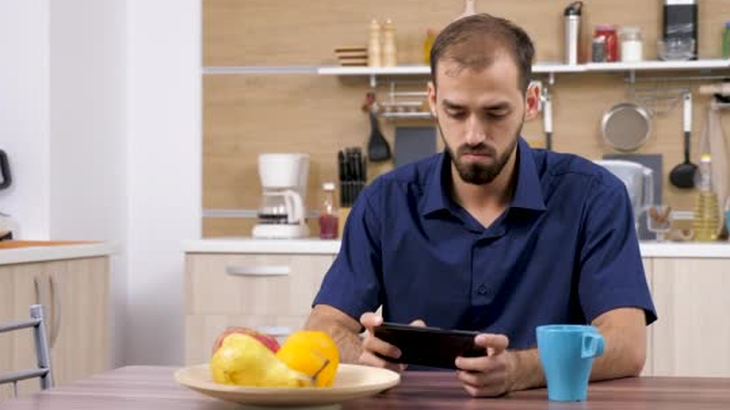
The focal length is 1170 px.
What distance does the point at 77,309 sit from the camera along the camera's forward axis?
3.36 metres

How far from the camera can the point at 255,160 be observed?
438 cm

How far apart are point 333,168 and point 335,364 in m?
2.95

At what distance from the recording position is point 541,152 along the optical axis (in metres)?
2.05

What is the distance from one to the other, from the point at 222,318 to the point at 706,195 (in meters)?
1.64

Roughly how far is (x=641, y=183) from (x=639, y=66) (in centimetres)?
40

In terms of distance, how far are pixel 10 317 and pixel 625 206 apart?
169 centimetres

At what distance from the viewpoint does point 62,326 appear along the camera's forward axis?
3.27m

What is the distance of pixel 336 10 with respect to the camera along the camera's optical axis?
430cm

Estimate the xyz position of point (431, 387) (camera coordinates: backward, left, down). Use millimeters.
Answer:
(-1537, -87, 240)

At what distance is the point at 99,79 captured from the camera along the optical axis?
4.19 metres

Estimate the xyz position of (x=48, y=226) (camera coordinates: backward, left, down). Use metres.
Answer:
(-3.85, 1.04, 0.07)

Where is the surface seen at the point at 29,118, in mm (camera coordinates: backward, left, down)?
(-3859, 1101, -284)

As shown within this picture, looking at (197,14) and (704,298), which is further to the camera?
(197,14)

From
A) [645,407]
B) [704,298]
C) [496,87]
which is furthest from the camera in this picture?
[704,298]

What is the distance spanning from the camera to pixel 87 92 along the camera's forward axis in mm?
4104

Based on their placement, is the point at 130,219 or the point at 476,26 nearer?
the point at 476,26

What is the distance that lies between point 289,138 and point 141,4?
0.75 meters

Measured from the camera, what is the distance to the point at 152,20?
442 centimetres

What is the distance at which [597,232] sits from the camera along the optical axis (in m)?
1.91

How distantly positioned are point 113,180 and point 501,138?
2.74m

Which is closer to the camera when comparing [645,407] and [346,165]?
[645,407]

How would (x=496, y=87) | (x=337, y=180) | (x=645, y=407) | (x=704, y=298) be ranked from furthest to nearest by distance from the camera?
(x=337, y=180) > (x=704, y=298) > (x=496, y=87) > (x=645, y=407)
